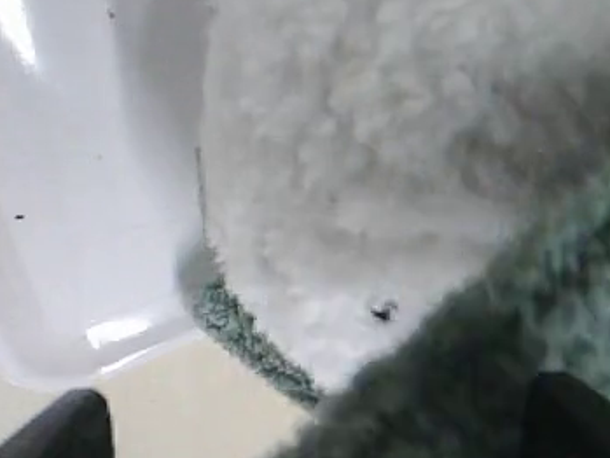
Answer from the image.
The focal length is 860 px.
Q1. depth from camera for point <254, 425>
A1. 41.1 cm

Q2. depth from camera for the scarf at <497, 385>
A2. 12.4 cm

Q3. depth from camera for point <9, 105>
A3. 21.5 cm

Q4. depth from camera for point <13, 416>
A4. 31.0 cm

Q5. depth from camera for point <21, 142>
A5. 22.6 cm

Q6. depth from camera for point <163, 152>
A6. 25.4 cm

